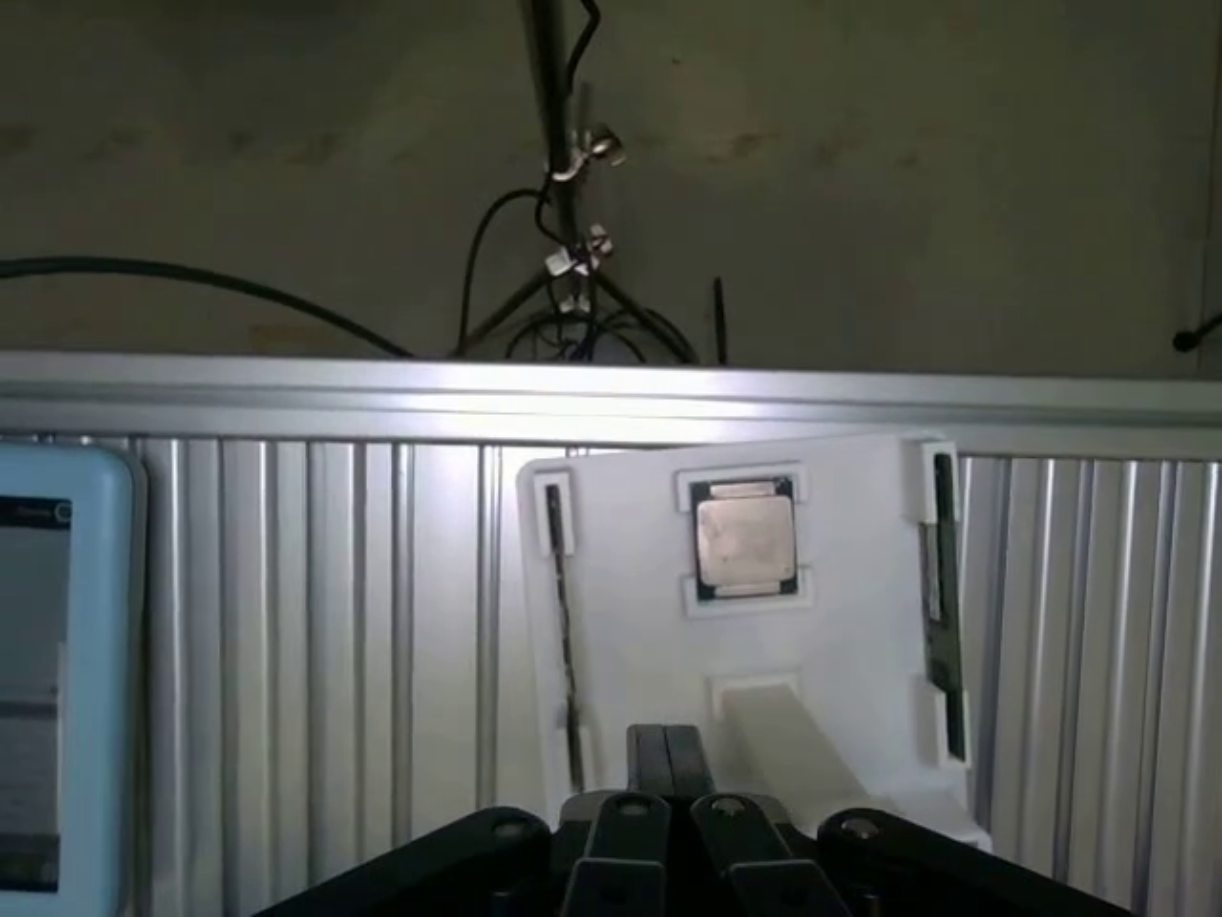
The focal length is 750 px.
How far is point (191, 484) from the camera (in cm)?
34.1
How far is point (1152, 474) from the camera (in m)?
0.356
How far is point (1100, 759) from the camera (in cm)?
36.1
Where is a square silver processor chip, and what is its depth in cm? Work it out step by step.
Location: (745, 516)
Endpoints: (741, 482), (748, 595)
Apparent size = √((748 - 741)² + (595 - 482)²) = 113 px
True size ≈ 5.0 cm
Distance = focal length × true size / apparent size = 750 × 5.0 / 113 = 33.2 cm
